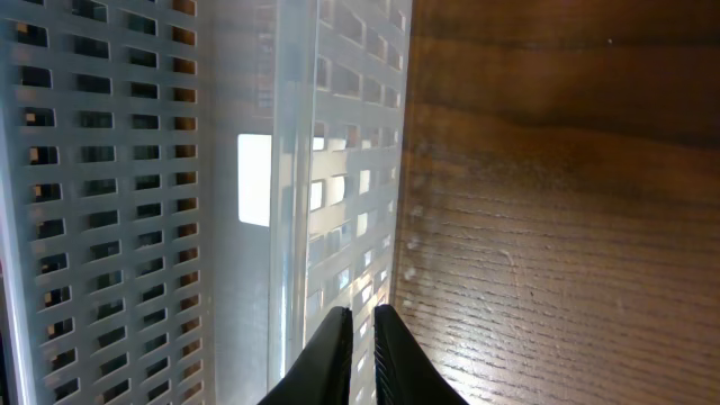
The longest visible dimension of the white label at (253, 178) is 4.5 centimetres.
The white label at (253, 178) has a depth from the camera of 17.9 centimetres.
